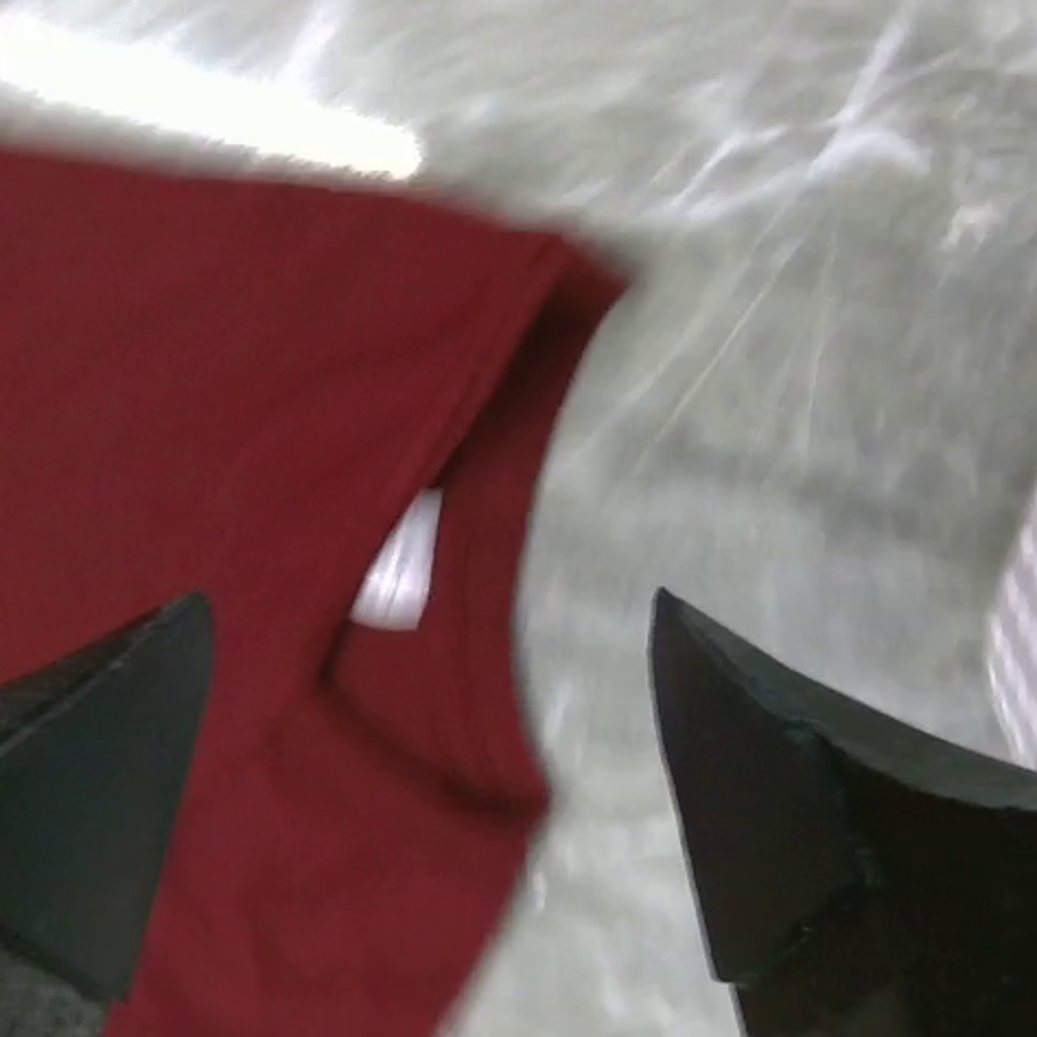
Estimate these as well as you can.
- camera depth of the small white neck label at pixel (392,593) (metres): 0.24
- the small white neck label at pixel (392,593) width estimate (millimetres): 15
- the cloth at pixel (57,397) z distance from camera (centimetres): 24
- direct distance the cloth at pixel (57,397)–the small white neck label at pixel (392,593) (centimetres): 11
